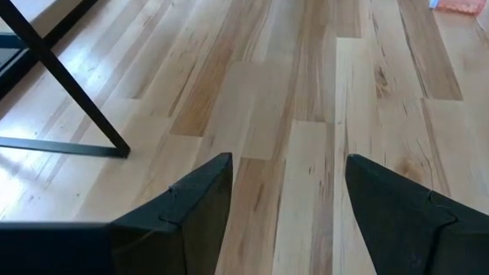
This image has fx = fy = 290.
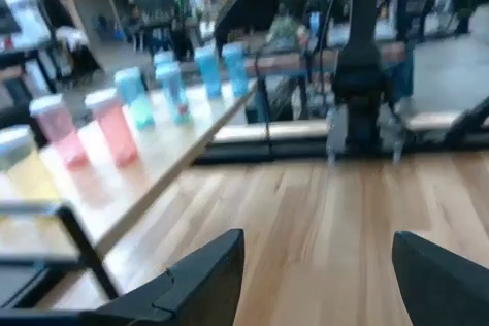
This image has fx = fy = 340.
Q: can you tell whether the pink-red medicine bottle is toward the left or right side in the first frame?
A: Right
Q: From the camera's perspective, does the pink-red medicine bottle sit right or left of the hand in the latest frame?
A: Left
